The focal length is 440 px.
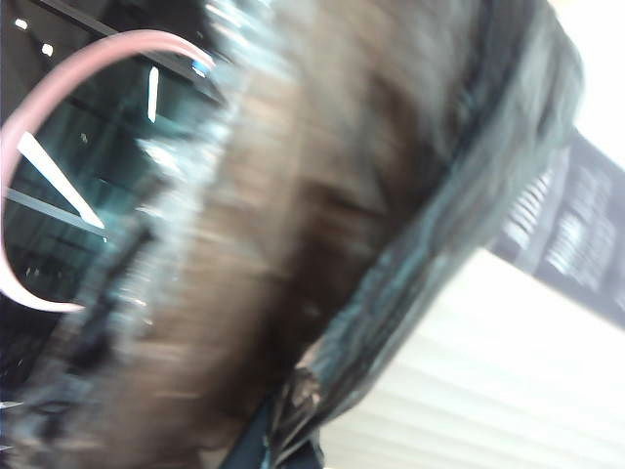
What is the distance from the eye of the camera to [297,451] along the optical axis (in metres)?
0.08

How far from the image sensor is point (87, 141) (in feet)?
8.62

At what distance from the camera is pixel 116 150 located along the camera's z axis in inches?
104.38

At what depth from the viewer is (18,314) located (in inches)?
82.73

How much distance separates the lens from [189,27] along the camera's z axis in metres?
2.64

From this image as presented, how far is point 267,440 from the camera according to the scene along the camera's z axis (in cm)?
8.1

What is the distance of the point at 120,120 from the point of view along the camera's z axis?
262.0cm

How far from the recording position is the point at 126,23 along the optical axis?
262.7 cm

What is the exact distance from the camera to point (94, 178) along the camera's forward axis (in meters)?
2.64
